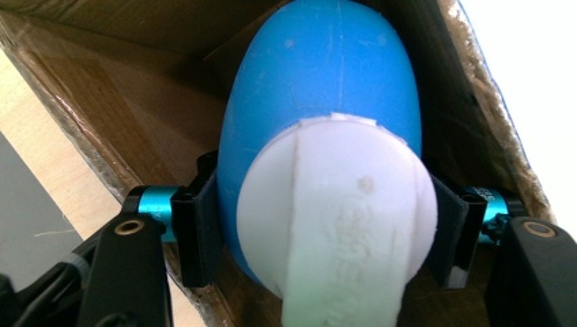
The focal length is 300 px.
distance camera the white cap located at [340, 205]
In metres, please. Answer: 0.056 metres, roughly.
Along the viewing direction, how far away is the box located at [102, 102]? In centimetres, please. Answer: Somewhere near 9.1 centimetres.
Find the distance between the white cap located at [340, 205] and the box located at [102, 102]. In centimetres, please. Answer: I'd say 8.1 centimetres.
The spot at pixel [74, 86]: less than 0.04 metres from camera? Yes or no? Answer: no
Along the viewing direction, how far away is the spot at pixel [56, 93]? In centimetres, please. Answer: Estimated at 7.6 centimetres.
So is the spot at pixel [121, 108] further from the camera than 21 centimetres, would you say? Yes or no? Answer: no
